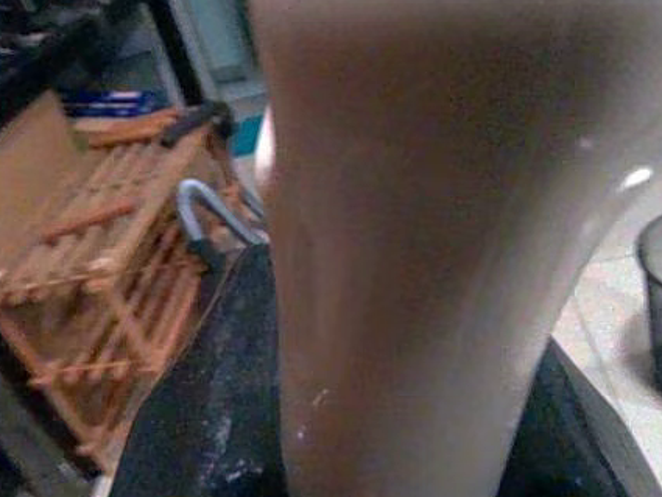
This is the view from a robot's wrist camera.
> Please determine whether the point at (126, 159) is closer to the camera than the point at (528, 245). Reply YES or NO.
NO
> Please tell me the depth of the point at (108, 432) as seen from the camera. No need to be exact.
Roughly 1103 millimeters
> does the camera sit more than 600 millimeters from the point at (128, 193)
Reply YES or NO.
YES
